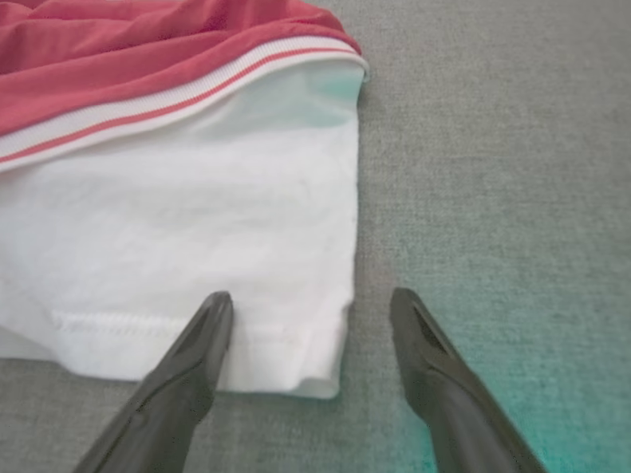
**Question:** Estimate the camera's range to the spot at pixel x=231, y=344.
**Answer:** 99 millimetres

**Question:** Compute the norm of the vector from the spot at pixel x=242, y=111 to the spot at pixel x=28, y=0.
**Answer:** 197 millimetres

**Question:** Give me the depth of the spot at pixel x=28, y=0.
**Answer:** 235 millimetres

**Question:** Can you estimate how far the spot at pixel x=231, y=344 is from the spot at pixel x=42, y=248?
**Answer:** 70 millimetres

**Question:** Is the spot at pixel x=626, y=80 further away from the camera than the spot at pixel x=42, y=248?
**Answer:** yes

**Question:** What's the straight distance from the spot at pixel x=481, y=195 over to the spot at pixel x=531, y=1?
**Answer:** 145 millimetres

